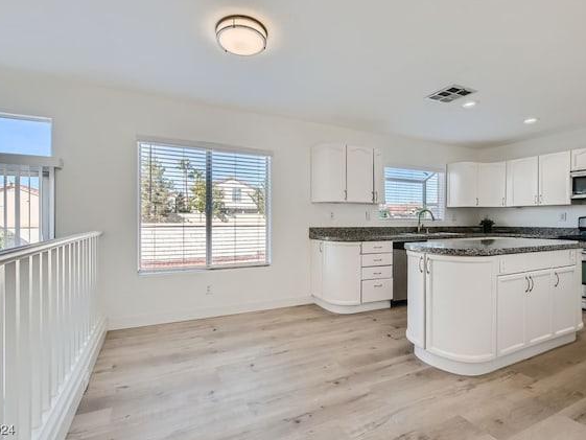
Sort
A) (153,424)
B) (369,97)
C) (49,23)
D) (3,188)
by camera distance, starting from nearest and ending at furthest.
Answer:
(153,424) → (49,23) → (3,188) → (369,97)

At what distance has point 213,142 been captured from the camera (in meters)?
3.48

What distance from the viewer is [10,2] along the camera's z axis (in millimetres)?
1791

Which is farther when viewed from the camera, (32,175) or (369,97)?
(369,97)

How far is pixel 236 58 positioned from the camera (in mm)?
2416

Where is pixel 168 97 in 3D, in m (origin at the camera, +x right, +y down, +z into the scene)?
(-1.32, -1.30, 3.21)

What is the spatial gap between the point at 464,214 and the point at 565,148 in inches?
64.9

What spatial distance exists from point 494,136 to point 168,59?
4660 millimetres

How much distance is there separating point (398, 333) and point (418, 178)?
2.90m

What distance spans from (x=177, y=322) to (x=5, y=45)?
9.04 ft

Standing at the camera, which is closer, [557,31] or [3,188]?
[557,31]

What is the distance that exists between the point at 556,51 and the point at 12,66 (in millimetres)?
4364

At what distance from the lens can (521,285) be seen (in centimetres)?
236

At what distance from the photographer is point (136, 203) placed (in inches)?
123

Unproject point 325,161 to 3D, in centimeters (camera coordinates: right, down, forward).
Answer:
(41, -76, 393)

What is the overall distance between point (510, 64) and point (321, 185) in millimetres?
2183

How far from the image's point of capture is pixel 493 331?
2.22m

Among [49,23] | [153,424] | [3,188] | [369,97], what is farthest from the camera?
[369,97]

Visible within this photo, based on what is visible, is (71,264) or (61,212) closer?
(71,264)

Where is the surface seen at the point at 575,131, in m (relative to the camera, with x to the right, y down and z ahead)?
(3.97, -1.25, 4.34)

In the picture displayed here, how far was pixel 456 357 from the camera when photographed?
86.7 inches

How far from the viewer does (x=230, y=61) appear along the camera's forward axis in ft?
8.08

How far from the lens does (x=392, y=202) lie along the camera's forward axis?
15.7 ft
